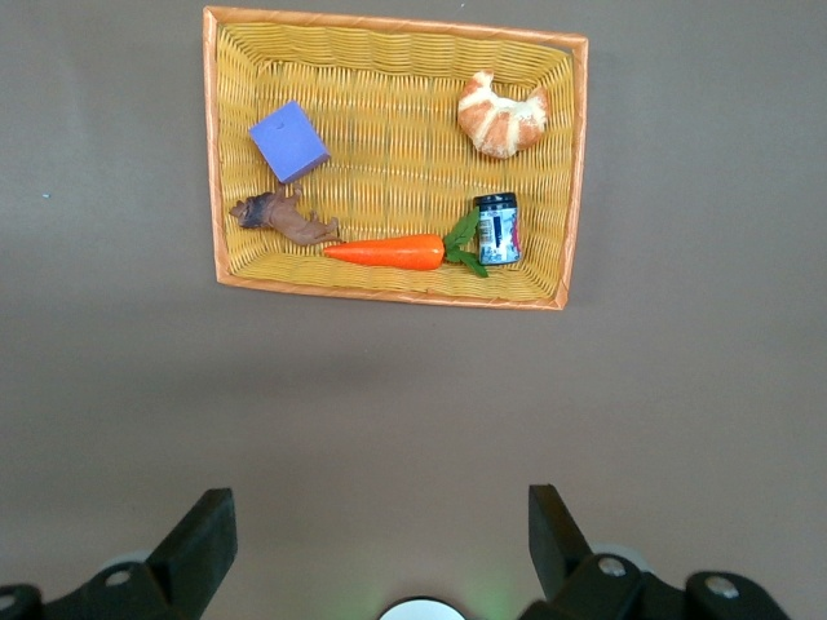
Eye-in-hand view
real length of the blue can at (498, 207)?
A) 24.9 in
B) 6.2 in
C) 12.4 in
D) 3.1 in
D) 3.1 in
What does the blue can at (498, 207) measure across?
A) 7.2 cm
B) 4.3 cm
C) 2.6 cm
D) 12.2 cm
B) 4.3 cm
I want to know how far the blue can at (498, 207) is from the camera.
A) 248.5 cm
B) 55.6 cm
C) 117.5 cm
B) 55.6 cm
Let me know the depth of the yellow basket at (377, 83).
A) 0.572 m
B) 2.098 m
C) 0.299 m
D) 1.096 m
A) 0.572 m
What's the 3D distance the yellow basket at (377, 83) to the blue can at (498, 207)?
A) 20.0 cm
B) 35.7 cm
A) 20.0 cm
